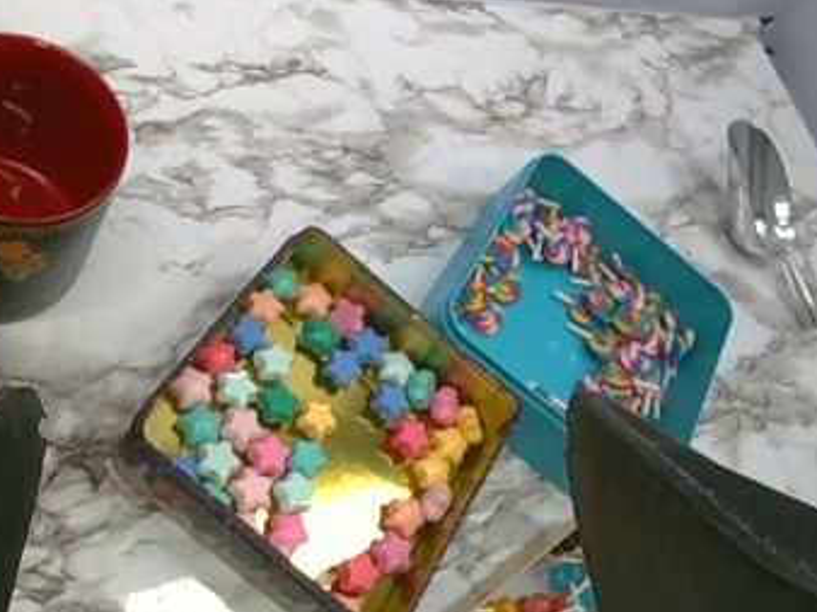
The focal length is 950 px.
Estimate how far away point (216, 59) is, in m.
0.647
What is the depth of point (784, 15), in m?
1.001
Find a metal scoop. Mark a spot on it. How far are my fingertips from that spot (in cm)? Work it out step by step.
Where the fingertips would meet: at (297, 414), depth ≈ 14.9 cm
Metal scoop: at (762, 233), depth ≈ 79.6 cm
Ahead = object depth - fingertip depth = 79.6 - 14.9 = 64.7 cm
Right of the fingertips ≈ 36.5 cm
Down from the fingertips ≈ -7.0 cm
Straight-line distance = sqrt(ahead^2 + right^2 + down^2) = sqrt(64.7^2 + 36.5^2 + (-7.0)^2) = 74.6 cm
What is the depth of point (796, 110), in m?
0.934
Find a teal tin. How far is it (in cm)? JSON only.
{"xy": [537, 356], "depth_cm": 64.9}
